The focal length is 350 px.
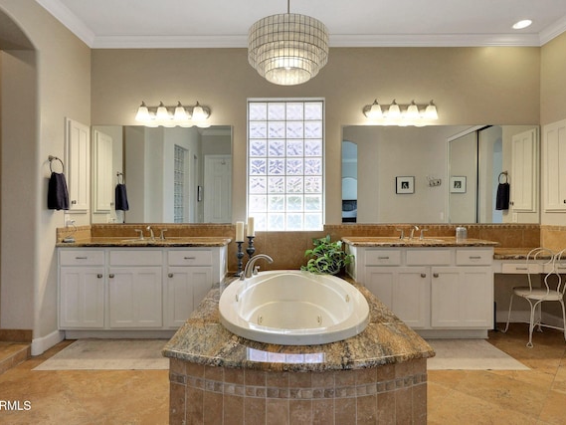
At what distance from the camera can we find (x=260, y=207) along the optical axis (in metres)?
3.67

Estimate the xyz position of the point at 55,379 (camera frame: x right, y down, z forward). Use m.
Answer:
(-1.55, 1.14, 2.36)

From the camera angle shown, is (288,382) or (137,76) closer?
(288,382)

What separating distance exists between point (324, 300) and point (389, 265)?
0.71 meters

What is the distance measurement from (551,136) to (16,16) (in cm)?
472

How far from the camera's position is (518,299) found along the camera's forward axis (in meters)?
3.62

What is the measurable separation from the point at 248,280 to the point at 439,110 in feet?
8.44

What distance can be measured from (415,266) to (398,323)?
1.26 m

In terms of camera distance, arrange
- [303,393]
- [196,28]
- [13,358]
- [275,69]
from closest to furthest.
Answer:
[303,393] → [275,69] → [13,358] → [196,28]

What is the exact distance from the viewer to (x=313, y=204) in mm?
3681

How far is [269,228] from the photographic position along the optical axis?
3668mm

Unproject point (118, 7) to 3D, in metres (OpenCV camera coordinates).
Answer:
(-1.42, -1.77, 3.01)

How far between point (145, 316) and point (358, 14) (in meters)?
3.27

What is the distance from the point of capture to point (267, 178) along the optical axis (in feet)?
12.0

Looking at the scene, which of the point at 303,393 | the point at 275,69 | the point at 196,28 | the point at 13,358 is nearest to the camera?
the point at 303,393

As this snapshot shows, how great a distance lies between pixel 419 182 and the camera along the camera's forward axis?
359 cm

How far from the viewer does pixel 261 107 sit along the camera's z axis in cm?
365

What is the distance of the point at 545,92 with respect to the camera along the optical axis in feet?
11.6

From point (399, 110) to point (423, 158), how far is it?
54 centimetres

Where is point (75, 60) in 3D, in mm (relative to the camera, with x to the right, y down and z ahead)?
(-1963, -1436, 3278)

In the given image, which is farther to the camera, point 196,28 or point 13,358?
point 196,28

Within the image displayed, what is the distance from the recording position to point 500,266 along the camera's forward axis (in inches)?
124
